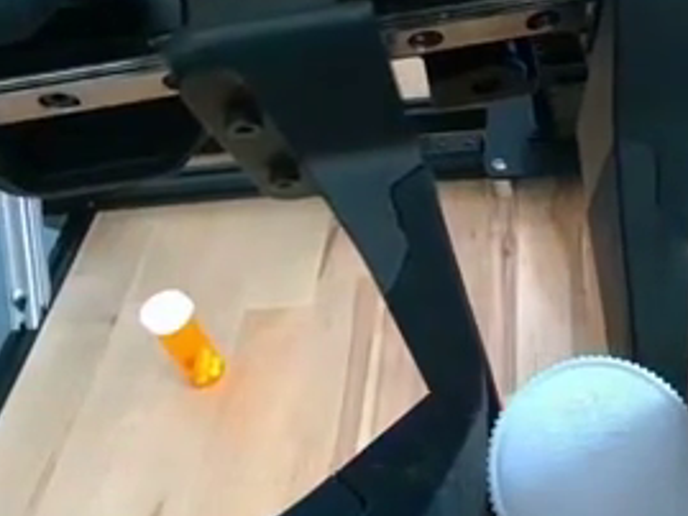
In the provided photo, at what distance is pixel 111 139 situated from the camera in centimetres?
15.9

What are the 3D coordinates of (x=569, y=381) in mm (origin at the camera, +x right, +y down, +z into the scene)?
(26, 15, 94)

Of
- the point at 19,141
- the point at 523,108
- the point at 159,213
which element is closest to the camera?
the point at 19,141

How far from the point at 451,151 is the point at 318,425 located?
21.1 centimetres

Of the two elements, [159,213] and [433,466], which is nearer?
[433,466]

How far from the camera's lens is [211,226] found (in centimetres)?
61.2

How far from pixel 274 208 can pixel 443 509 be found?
0.541 meters

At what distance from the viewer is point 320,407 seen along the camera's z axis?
0.483 meters

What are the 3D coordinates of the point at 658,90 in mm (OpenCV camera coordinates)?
(45, -24, 112)

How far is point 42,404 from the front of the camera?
0.541 metres

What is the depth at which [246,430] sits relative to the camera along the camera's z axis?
487 millimetres

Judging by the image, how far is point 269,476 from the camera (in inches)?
18.19

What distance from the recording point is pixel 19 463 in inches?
20.31

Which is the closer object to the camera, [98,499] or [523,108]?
[98,499]

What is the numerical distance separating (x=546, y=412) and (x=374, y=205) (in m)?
0.046

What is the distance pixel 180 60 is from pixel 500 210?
0.439 meters

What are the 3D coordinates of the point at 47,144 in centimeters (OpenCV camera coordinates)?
(-5.1, -2.0, 16.0)

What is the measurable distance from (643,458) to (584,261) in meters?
0.423

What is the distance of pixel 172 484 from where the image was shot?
0.477m

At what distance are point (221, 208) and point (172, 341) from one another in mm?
159

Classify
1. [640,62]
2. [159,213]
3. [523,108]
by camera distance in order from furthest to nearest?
[159,213], [523,108], [640,62]

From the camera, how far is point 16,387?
557mm

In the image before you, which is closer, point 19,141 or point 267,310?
point 19,141
